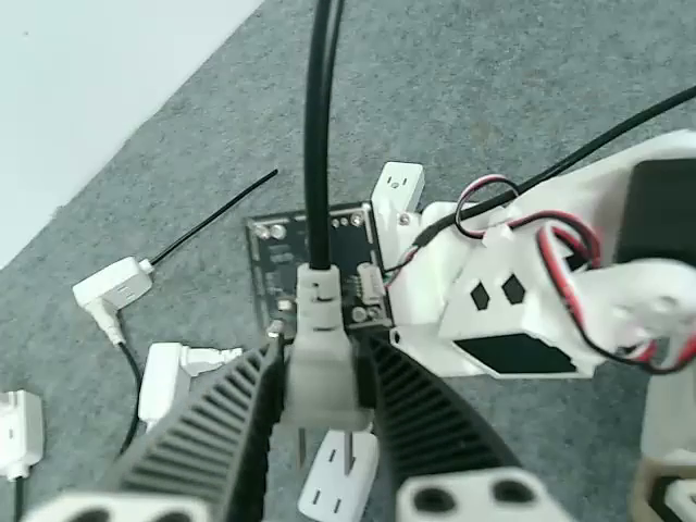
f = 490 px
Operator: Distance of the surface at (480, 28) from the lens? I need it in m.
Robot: Around 0.475 metres.
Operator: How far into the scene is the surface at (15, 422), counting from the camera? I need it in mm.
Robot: About 326 millimetres.
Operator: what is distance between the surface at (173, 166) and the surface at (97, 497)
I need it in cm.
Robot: They're about 43.5 centimetres apart.
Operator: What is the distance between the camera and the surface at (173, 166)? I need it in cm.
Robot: It's about 47.0 centimetres away.
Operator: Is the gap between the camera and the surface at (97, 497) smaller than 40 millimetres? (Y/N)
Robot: N
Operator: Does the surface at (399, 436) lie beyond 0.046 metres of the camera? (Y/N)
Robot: Y
